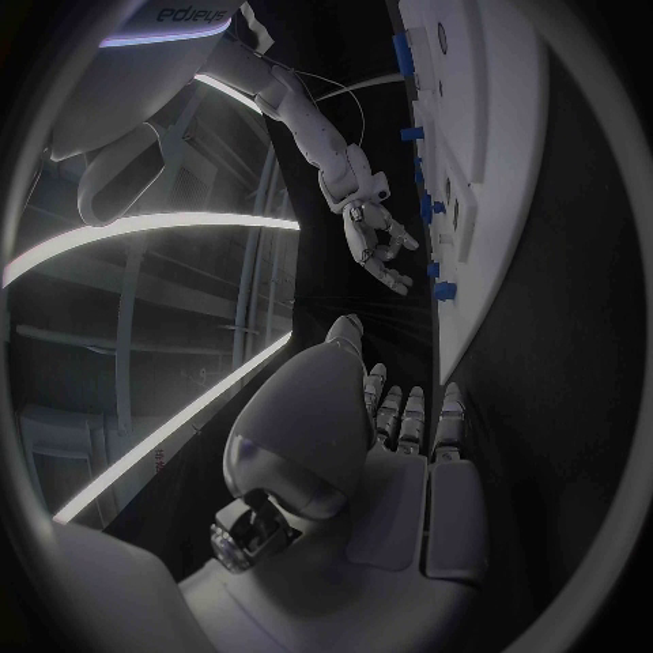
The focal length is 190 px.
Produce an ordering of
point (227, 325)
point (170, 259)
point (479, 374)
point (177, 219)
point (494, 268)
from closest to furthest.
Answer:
1. point (494, 268)
2. point (479, 374)
3. point (177, 219)
4. point (170, 259)
5. point (227, 325)

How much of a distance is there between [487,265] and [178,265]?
2.15 m

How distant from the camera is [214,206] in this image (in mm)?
1721

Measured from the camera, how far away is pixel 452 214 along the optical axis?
0.389 ft

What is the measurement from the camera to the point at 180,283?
1.49 m

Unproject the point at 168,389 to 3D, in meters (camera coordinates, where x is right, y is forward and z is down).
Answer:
(-1.795, 1.551, 0.557)

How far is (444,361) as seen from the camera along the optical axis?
0.611 ft

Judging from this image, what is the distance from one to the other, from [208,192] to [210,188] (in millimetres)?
45

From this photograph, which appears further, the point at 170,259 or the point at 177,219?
the point at 170,259

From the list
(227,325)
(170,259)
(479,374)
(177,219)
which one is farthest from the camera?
(227,325)

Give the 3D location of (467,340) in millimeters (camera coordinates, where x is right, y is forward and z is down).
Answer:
(100, 113, 8)

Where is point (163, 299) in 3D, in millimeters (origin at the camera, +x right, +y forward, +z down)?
(-1591, 1353, -208)

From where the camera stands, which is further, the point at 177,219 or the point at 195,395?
the point at 195,395

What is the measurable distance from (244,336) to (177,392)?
994 millimetres

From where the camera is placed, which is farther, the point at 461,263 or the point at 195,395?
the point at 195,395

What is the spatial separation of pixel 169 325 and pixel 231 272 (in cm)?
89.6

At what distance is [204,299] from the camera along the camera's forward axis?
1767 mm

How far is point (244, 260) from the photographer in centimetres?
216.9

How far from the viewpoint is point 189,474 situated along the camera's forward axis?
0.57 metres

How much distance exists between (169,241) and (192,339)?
87.0cm

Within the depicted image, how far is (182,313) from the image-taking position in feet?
5.22

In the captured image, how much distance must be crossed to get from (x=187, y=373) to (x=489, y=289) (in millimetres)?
2433

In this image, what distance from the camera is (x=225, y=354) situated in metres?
2.15
